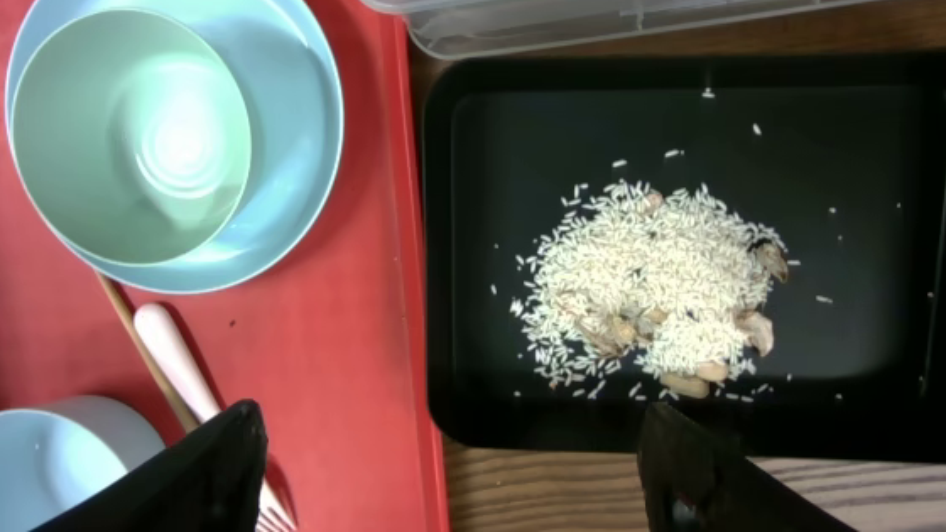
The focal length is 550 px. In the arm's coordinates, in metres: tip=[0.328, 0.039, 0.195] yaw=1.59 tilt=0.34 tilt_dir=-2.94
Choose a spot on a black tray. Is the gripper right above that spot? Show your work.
Black tray: pixel (490, 262)
Going straight down, the gripper lands at: (476, 255)
Offset right in the image ≈ 0.007 m
Offset up in the image ≈ -0.004 m
Image right, in the arm's axes = (cos(yaw), sin(yaw)) = (cos(1.59), sin(1.59)) = (-0.019, 1.000)
Image up, in the arm's axes = (-sin(yaw), cos(yaw)) = (-1.000, -0.019)
Move = offset right * image right + offset up * image up = 0.007 * (-0.019, 1.000) + (-0.004) * (-1.000, -0.019) = (0.004, 0.007) m
Target = tip + move = (0.328, 0.039) + (0.004, 0.007) = (0.332, 0.046) m
Length of the move = sqrt(0.004^2 + 0.007^2) = 0.008 m
Lined up (within 0.02 m)? 0.008 < 0.02, so yes
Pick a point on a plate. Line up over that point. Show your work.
Plate: pixel (296, 93)
Going straight down, the gripper lands at: (476, 255)
Offset right in the image ≈ -0.096 m
Offset up in the image ≈ 0.085 m
Image right, in the arm's axes = (cos(yaw), sin(yaw)) = (cos(1.59), sin(1.59)) = (-0.019, 1.000)
Image up, in the arm's axes = (-sin(yaw), cos(yaw)) = (-1.000, -0.019)
Move = offset right * image right + offset up * image up = -0.096 * (-0.019, 1.000) + 0.085 * (-1.000, -0.019) = (-0.083, -0.098) m
Target = tip + move = (0.328, 0.039) + (-0.083, -0.098) = (0.245, -0.059) m
Length of the move = sqrt((-0.083)^2 + (-0.098)^2) = 0.128 m
Lined up before moving (within 0.02 m)? 0.128 >= 0.02, so no
